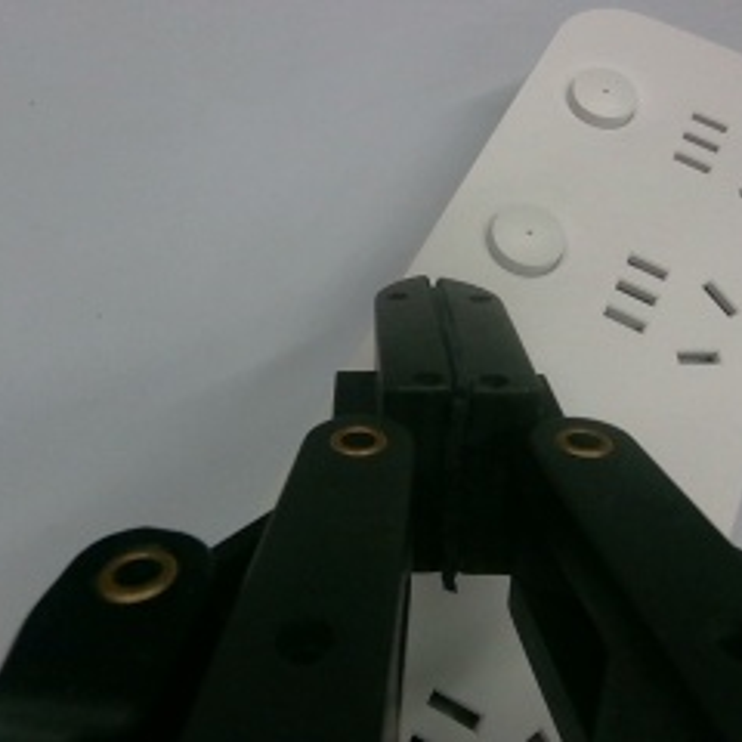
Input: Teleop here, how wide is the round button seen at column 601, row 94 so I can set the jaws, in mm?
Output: About 14 mm across.
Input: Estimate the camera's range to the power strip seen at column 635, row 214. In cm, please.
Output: Somewhere near 13.4 cm.
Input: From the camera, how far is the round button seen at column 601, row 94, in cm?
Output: About 14.4 cm.
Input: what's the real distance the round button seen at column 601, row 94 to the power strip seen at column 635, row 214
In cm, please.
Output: ~3.0 cm
